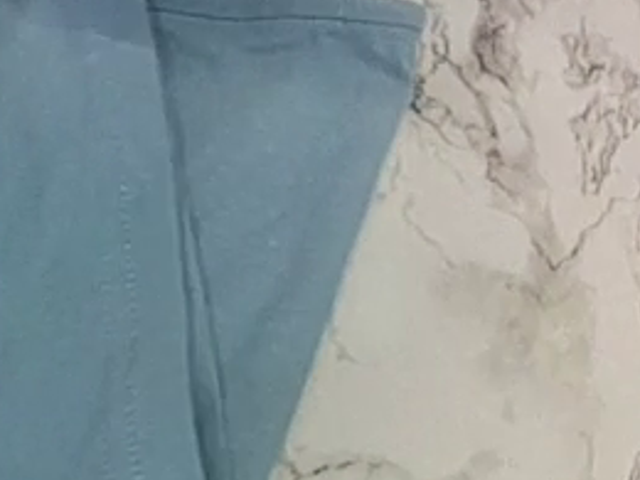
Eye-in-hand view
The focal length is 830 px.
So how far away from us is the spot at (50, 363) in this picture? Answer in a sentence.

The camera is 19.5 centimeters from the spot at (50, 363).

Are the camera and the spot at (444, 57) separated by more than 15 centimeters?

yep

Tell which is farther away: the spot at (84, 198) or the spot at (446, 45). Tell me briefly.

Probably the spot at (446, 45).

Say the depth of the spot at (530, 299). Tell me briefly.

Approximately 23.6 centimeters.

